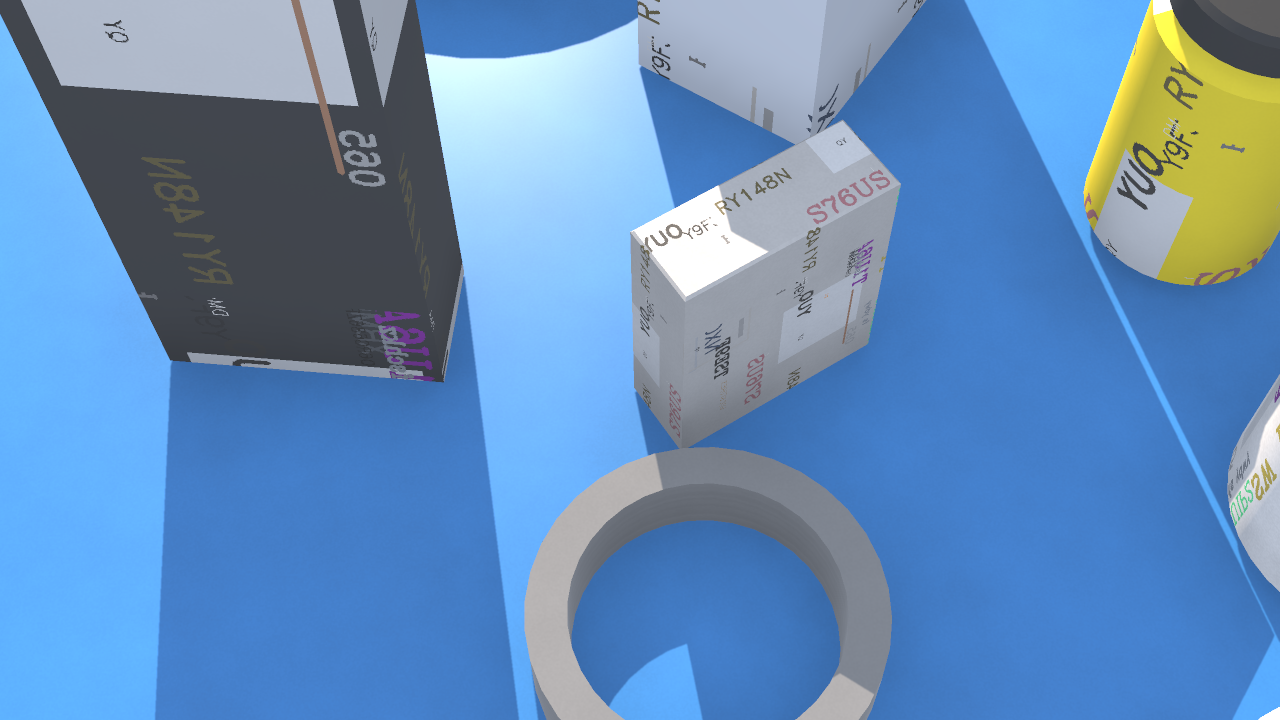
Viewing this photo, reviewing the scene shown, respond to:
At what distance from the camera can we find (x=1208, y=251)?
19.90 inches

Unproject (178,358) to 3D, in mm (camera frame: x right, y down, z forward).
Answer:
(-143, 0, 515)

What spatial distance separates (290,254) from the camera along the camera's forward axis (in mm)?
458

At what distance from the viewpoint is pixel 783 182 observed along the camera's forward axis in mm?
446

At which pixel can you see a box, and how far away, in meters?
(759, 282), 0.443 meters

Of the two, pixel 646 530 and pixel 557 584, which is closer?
pixel 557 584

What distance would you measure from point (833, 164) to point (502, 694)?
6.78 inches

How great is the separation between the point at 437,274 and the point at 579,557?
9.5 centimetres

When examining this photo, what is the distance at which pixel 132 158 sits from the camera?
1.401 feet

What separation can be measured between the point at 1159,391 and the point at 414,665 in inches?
9.42

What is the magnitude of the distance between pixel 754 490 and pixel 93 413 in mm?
205

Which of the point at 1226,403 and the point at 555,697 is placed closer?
the point at 555,697

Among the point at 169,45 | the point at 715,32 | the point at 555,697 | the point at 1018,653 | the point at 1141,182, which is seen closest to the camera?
the point at 169,45

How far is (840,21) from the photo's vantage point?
1.695 ft

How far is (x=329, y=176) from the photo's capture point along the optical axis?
16.75 inches

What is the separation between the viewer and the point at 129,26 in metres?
0.38

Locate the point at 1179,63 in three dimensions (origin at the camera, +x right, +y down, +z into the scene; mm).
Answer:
(148, -81, 454)

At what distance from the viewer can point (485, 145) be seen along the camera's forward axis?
56.0 centimetres
